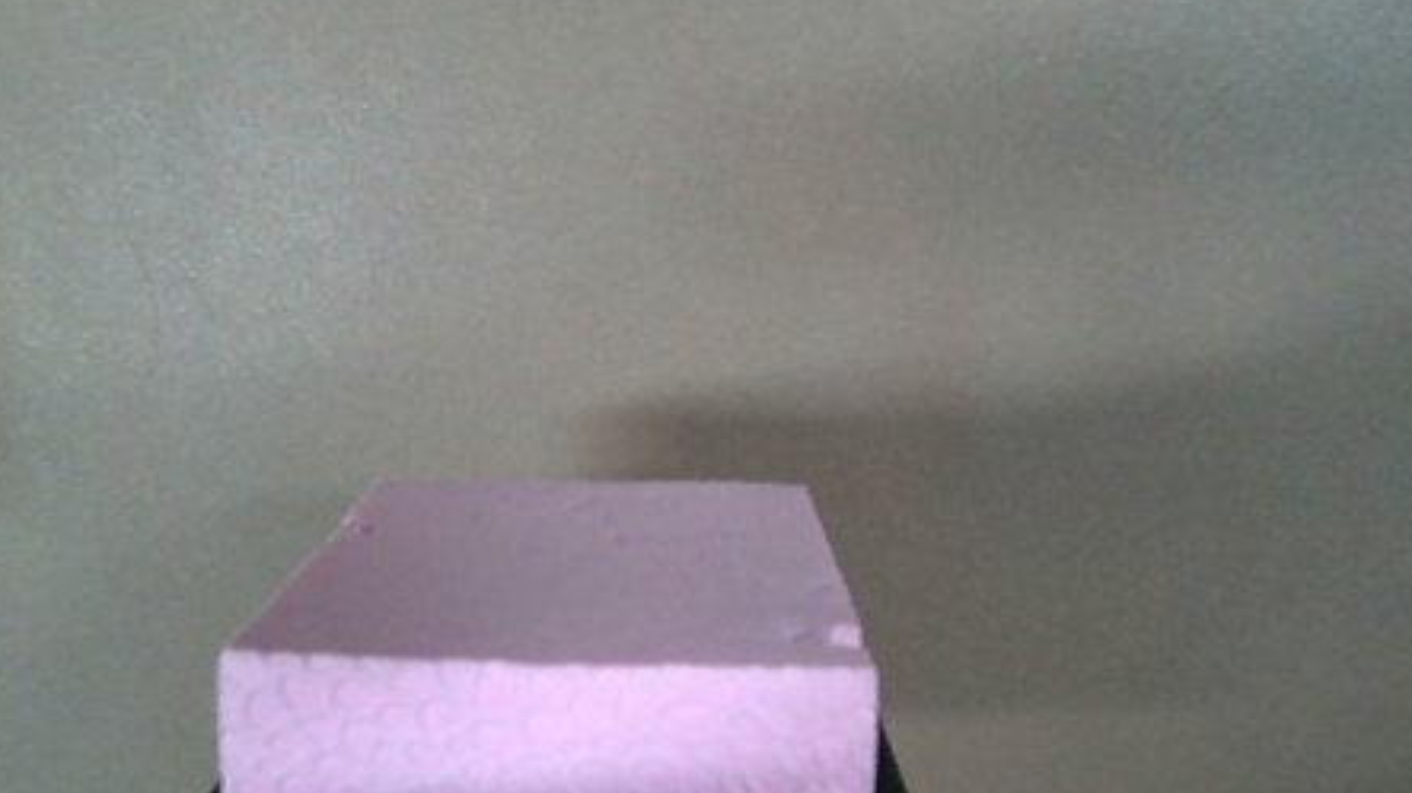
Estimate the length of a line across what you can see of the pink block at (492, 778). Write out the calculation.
Physical size ≈ 6.2 cm
Endpoints: (221, 778), (871, 778)
Apparent size = 871 - 221 = 650 px
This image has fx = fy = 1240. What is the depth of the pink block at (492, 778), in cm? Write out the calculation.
Depth = focal length × physical size / apparent size = 1240 × 6.2 / 650 = 11.8 cm
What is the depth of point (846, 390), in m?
0.222
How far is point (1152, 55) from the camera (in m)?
0.210
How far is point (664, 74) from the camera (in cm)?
21.7
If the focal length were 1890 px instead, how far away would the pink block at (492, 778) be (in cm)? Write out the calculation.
Depth = focal length × physical size / apparent size = 1890 × 6.2 / 650 = 18.0 cm
